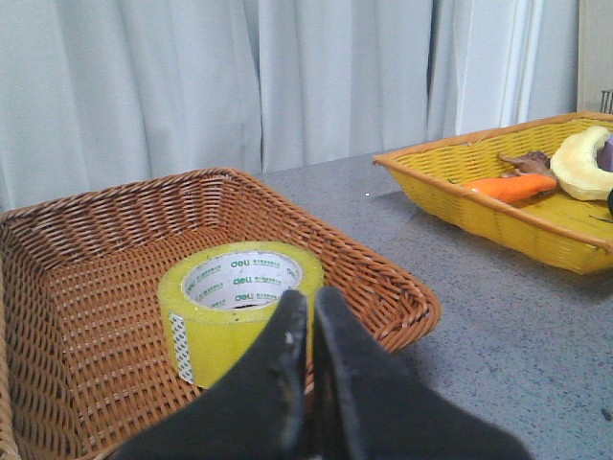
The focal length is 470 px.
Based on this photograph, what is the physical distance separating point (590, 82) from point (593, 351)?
75.2 centimetres

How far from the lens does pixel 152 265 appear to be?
44.0cm

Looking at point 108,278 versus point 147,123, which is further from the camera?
point 147,123

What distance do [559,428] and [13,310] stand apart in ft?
1.132

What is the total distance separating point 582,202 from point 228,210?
0.421 meters

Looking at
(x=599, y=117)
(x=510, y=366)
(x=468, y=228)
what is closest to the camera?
(x=510, y=366)

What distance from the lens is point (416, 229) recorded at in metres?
0.526

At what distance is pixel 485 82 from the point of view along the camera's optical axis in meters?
0.909

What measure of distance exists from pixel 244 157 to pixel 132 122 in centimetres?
16.1

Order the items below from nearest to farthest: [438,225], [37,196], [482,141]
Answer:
[438,225]
[37,196]
[482,141]

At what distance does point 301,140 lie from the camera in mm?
750

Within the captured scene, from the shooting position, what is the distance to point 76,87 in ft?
1.854

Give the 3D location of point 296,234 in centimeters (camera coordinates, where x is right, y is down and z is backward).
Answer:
(-0.9, 2.0, -40.2)

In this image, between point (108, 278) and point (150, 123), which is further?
point (150, 123)

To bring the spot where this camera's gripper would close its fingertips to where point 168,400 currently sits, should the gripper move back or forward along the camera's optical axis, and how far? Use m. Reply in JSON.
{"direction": "forward", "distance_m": 0.172}

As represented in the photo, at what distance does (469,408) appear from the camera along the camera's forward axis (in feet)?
0.963

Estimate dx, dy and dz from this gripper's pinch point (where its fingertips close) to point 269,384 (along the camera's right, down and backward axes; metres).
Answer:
(-0.005, -0.008, 0.047)

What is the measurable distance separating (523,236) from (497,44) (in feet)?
1.953

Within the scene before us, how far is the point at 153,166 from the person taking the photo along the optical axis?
0.662 meters

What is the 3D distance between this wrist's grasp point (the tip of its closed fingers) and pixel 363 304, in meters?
0.219

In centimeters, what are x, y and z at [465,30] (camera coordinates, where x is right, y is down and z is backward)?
(27.8, -31.8, -83.7)

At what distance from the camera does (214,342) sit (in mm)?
272

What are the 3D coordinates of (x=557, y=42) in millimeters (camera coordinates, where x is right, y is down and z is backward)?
(487, -327, -927)

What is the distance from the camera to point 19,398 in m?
0.236

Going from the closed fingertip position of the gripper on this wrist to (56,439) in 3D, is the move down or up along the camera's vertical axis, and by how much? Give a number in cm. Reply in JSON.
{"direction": "down", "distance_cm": 8.3}

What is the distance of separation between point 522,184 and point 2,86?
0.597m

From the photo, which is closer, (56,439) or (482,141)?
(56,439)
